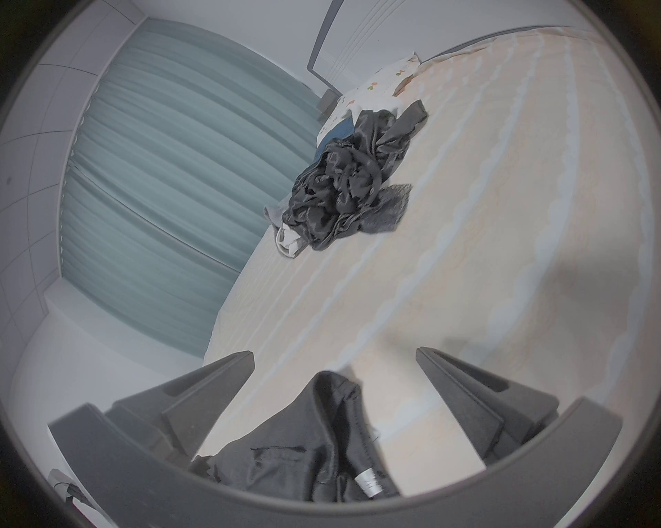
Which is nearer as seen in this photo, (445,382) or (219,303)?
(445,382)

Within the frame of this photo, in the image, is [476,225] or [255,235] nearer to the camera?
[476,225]

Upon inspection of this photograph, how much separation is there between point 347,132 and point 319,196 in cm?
19.3

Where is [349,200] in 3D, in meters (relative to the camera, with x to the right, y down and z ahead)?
(0.027, -0.090, 0.242)

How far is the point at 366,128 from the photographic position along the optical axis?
0.855ft

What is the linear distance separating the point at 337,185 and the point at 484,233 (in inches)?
8.96

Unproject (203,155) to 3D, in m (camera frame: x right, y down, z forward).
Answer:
(-1.011, -0.867, 1.092)

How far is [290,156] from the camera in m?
1.308

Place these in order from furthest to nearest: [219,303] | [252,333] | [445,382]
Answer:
1. [219,303]
2. [252,333]
3. [445,382]

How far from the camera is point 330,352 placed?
0.179 m

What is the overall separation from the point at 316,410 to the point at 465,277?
15.8 cm

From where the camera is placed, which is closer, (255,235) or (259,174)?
(259,174)

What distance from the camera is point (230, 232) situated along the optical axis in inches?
57.01

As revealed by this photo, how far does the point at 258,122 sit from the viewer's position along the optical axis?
1107 mm

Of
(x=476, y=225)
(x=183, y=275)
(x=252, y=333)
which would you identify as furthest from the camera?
(x=183, y=275)

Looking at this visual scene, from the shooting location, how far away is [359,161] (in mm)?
285

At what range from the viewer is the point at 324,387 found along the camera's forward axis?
139 millimetres

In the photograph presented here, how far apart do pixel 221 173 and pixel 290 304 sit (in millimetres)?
1450

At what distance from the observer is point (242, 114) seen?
40.91 inches

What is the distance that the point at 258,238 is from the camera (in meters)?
1.545

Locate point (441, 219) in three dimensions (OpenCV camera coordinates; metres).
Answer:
(0.104, -0.042, 0.147)

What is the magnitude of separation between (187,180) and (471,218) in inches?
69.46

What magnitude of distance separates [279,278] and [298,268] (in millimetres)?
96
